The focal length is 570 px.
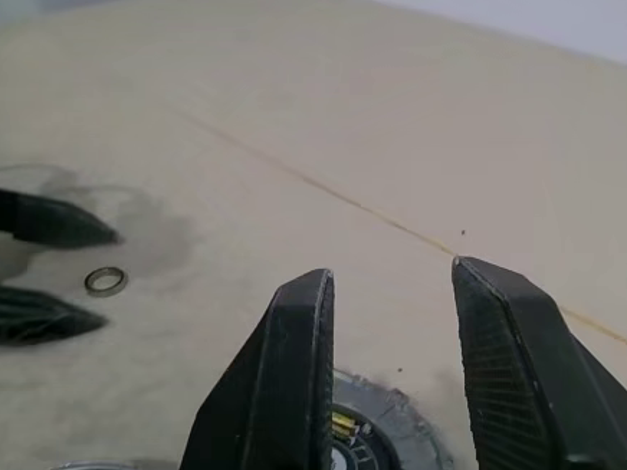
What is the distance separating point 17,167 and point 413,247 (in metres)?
0.250

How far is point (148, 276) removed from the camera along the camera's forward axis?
0.276 metres

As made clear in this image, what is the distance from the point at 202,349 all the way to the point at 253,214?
9.6 centimetres

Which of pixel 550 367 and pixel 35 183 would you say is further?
pixel 35 183

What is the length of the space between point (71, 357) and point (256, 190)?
0.138 metres

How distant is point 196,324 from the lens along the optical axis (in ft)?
0.824

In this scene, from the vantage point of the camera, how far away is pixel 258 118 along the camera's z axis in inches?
16.17

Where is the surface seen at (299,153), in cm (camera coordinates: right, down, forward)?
(-0.8, -5.3, 36.8)

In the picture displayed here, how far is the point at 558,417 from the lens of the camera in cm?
6.0

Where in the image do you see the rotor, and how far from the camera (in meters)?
[373,469], 0.189 meters

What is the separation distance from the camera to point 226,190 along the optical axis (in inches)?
13.13

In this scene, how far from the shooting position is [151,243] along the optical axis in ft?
0.972

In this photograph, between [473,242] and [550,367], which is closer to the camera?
[550,367]

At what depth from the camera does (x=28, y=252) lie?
0.985ft

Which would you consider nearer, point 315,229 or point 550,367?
point 550,367

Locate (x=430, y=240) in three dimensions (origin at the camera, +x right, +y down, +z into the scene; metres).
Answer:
(0.061, 0.003, 0.293)

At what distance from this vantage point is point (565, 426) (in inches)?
2.34

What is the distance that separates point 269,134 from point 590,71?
1.009 ft
